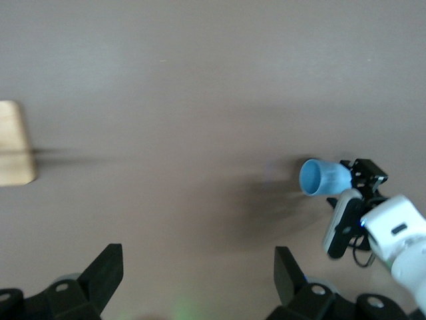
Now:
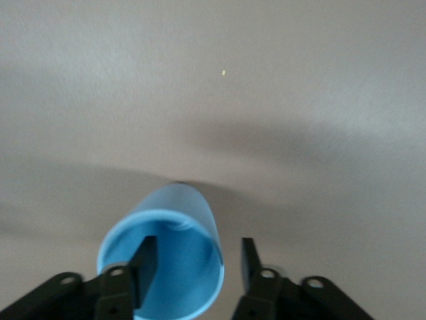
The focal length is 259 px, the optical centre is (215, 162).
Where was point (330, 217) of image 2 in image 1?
[233, 121]
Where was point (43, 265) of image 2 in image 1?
[97, 176]
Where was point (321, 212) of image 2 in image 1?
[227, 119]
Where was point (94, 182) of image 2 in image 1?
[113, 127]
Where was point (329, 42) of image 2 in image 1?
[207, 36]
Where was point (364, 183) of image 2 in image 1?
[244, 100]
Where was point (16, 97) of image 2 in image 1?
[68, 93]
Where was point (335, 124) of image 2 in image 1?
[221, 74]
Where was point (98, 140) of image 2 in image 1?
[110, 106]
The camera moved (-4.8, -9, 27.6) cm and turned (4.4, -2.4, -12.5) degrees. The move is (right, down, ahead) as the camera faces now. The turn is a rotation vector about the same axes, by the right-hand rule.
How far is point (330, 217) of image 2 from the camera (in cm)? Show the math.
Same point in image 1: (233, 121)
Lens distortion: small
Corrected for the turn = (233, 121) rotated by (-4.4, 2.4, 12.5) degrees = (250, 147)
Disparity in x = 250 - 330 = -80 px
Pixels from centre = 250 - 215 = 35 px
Depth = (focal length · move right - pixels from centre · move ahead) / disparity = (259 · (-4.8) - 35 · 27.6) / (-80) = (-1243.2 - 966) / (-80) = -2209.2 / (-80) = 27.6 cm
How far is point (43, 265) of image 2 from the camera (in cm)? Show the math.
Same point in image 1: (97, 176)
Lens distortion: small
Corrected for the turn = (97, 176) rotated by (-4.4, 2.4, 12.5) degrees = (107, 171)
Disparity in y = 171 - 265 = -94 px
Pixels from centre = 171 - 162 = 9 px
Depth = (focal length · move down - pixels from centre · move ahead) / disparity = (259 · (-9) - 9 · 27.6) / (-94) = (-2331 - 248.4) / (-94) = -2579.4 / (-94) = 27.4 cm
